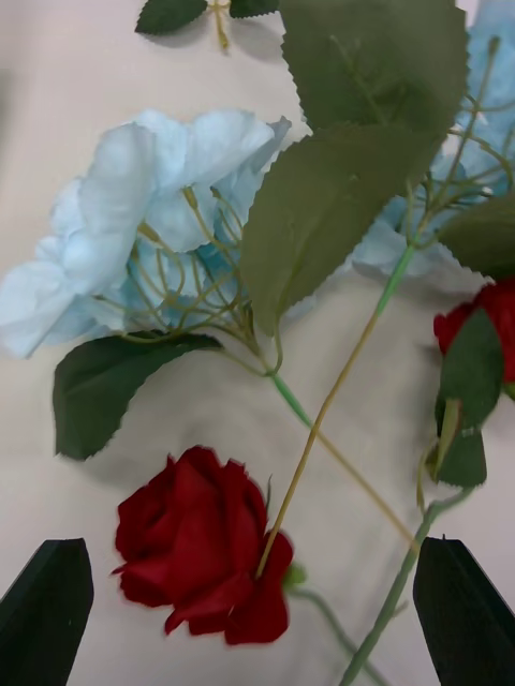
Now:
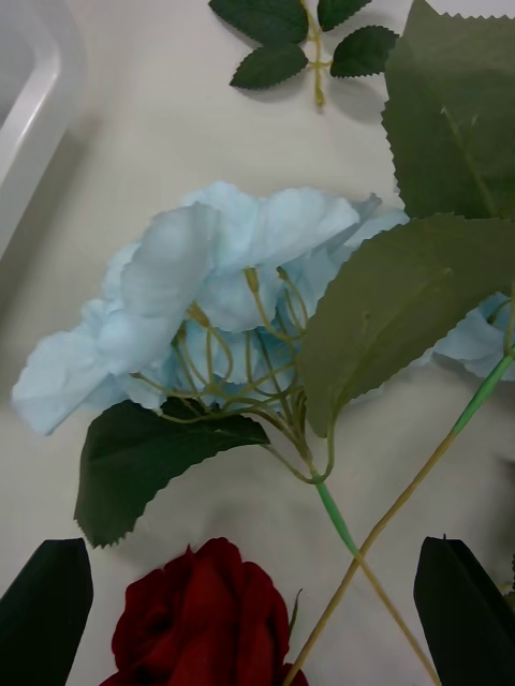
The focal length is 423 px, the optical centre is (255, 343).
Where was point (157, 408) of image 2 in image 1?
[121, 329]
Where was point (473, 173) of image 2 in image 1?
[364, 92]
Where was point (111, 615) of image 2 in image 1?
[107, 534]
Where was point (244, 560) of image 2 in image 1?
[219, 464]
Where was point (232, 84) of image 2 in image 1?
[137, 30]
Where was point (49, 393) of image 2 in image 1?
[25, 317]
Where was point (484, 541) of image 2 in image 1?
[414, 414]
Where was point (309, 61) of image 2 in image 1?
[208, 4]
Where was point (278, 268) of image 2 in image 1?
[211, 187]
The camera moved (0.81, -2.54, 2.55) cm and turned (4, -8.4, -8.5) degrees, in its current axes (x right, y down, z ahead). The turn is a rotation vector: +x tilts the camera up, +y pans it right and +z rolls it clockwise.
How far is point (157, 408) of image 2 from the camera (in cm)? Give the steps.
Same point in image 1: (121, 329)
Lens distortion: small
Without the rotation = (121, 329) rotated by (-4, 8.4, 8.5) degrees = (188, 344)
Disparity in y = 344 − 408 = -64 px
Pixels from centre = 344 − 343 = 1 px
Depth = (focal length × move down − pixels from centre × move ahead) / disparity = (423 × (-2.54) − 1 × 2.55) / (-64) = (-1074.42 − 2.55) / (-64) = -1076.97 / (-64) = 16.8 cm
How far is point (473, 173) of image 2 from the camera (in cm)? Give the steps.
Same point in image 1: (364, 92)
Lens distortion: small
Without the rotation = (364, 92) rotated by (-4, 8.4, 8.5) degrees = (463, 141)
Disparity in y = 141 − 173 = -32 px
Pixels from centre = 141 − 343 = -202 px
Depth = (focal length × move down − pixels from centre × move ahead) / disparity = (423 × (-2.54) − (-202) × 2.55) / (-32) = (-1074.42 − (-515.1)) / (-32) = -559.32 / (-32) = 17.5 cm
